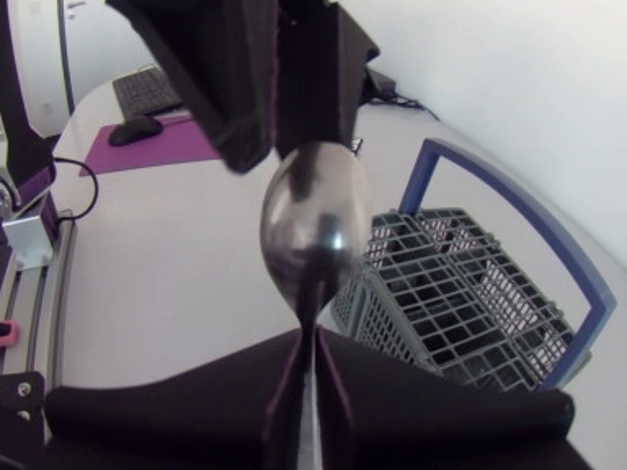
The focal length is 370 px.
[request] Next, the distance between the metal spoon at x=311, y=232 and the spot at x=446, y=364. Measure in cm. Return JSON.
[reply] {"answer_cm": 19.3}
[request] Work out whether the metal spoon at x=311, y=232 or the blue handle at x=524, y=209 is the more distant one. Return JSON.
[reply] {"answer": "blue handle"}
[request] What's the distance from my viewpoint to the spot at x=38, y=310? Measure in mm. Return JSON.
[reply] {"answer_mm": 318}
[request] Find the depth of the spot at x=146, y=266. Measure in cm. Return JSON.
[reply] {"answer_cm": 43.8}
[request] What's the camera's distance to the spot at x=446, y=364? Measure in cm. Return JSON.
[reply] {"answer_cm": 23.1}
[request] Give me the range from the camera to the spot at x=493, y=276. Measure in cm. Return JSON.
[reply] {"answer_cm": 30.7}
